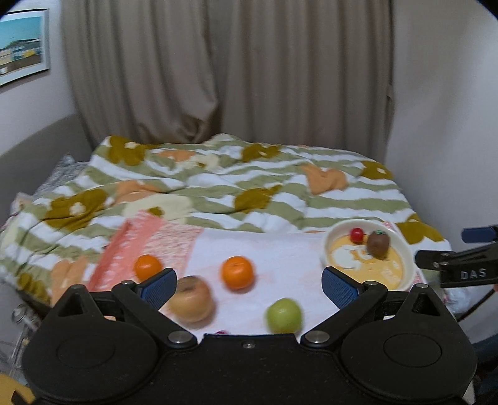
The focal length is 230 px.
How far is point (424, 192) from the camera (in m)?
0.917
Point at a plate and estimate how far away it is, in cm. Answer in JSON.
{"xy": [405, 249], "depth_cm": 40.2}
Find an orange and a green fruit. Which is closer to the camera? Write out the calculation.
Orange: at (237, 272), depth ≈ 36.9 cm
Green fruit: at (284, 315), depth ≈ 29.7 cm
Depths: 29.7 < 36.9
Closer: green fruit
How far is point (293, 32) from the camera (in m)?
1.018
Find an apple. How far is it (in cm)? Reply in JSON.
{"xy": [191, 299], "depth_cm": 30.8}
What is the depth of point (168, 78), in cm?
115.7
